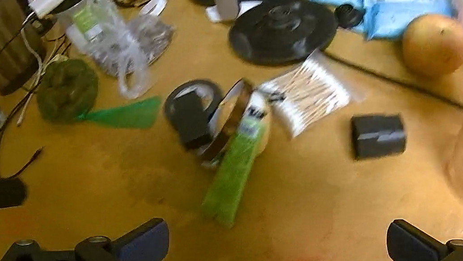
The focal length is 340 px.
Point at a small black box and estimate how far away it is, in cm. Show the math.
Pixel: (379, 135)
Opposite edges: (376, 114), (380, 157)
Apparent span = sqrt((380 - 376)**2 + (157 - 114)**2) = 43 px
True span ~ 3.9 cm
Distance = focal length * true span / apparent span = 340 * 3.9 / 43 = 30.8 cm
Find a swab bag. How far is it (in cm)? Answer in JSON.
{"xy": [310, 93], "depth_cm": 34.7}
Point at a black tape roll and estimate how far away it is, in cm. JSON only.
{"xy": [173, 110], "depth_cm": 37.8}
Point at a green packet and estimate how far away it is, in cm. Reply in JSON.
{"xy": [234, 178], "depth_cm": 29.4}
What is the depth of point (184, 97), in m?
0.37
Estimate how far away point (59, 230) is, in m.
0.33
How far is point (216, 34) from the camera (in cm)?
48.3
